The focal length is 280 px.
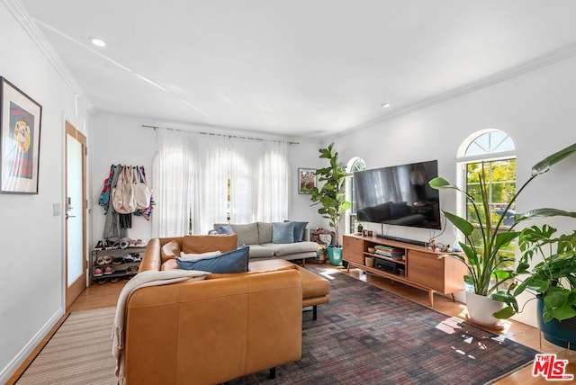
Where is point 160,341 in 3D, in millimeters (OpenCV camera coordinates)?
(-715, 836, 1547)

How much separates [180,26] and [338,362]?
9.78 ft

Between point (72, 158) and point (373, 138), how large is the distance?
458cm

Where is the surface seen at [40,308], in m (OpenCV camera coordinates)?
(-2.22, 1.04, 2.48)

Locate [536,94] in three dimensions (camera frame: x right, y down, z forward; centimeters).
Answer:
(257, -102, 284)

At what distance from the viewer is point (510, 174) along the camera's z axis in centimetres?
316

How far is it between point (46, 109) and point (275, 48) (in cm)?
229

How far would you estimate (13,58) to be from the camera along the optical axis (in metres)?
2.08

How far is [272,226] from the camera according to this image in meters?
5.41

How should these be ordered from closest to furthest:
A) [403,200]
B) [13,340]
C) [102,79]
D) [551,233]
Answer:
[13,340] → [551,233] → [102,79] → [403,200]

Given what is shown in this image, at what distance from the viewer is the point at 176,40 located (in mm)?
2436

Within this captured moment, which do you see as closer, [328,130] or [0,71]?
[0,71]

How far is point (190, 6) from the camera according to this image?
6.59 feet

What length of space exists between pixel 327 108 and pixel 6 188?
12.1 ft

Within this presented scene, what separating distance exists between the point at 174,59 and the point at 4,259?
217cm

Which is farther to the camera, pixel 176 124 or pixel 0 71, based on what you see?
pixel 176 124

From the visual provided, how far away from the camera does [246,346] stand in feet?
5.85

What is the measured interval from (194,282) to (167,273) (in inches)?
6.7

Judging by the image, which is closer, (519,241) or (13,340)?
(13,340)

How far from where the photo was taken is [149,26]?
2.25 meters

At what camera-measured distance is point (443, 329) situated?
2754 mm

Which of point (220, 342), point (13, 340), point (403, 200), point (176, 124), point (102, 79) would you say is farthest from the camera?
point (176, 124)

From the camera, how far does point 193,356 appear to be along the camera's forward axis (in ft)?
5.35
